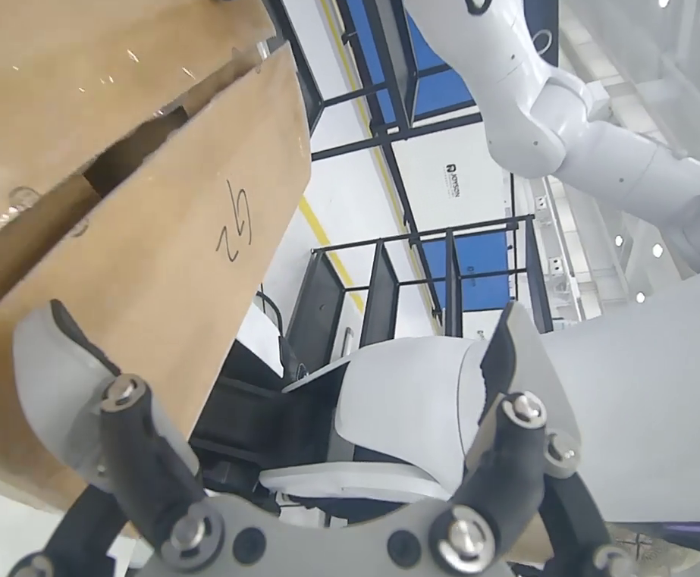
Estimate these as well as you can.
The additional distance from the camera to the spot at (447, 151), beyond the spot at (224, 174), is 2.90 m.
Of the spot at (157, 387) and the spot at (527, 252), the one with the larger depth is the spot at (527, 252).
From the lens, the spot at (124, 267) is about 0.15 m away.
